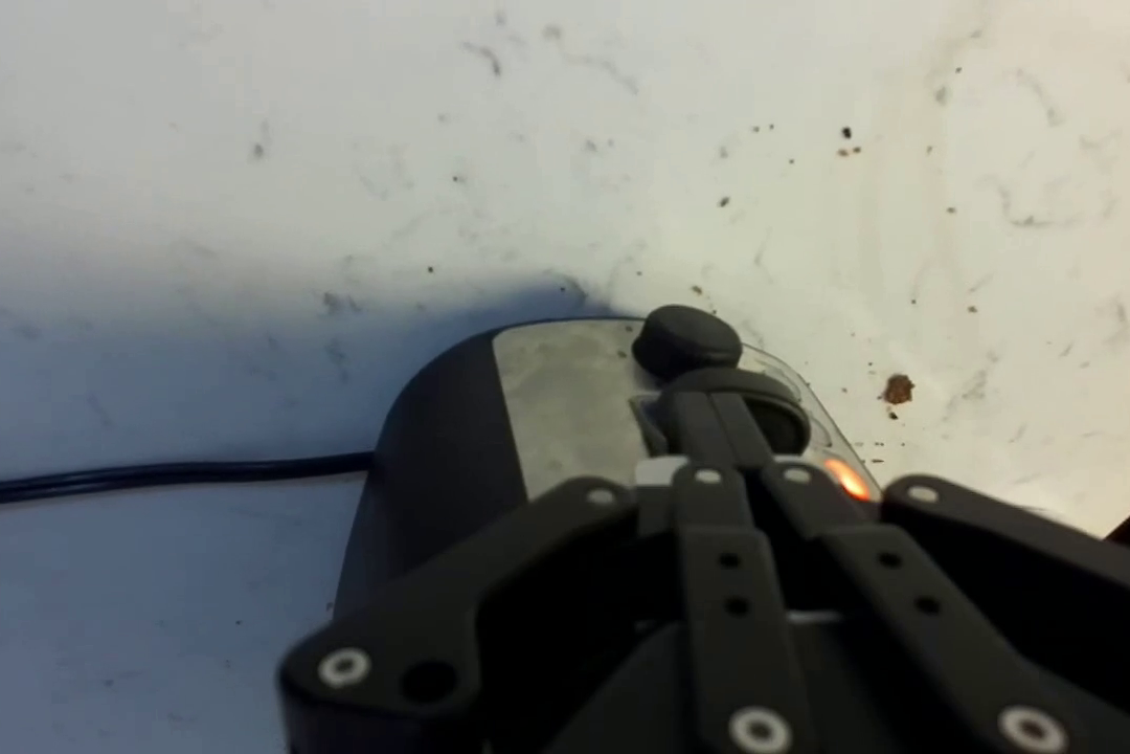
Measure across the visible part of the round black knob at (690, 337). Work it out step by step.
Physical size ≈ 2.9 cm
Opposite edges: (632, 351), (733, 328)
Size in pixels = sqrt((733 - 632)^2 + (351 - 328)^2) = 104 px
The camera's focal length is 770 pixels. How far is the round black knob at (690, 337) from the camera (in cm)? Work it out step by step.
Depth = focal length * physical size / size in pixels = 770 * 2.9 / 104 = 21.5 cm
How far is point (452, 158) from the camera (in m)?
0.205
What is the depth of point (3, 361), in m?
0.214
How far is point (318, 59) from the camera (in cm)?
18.6
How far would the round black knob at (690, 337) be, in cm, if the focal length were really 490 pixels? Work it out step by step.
Depth = focal length * physical size / size in pixels = 490 * 2.9 / 104 = 13.7 cm
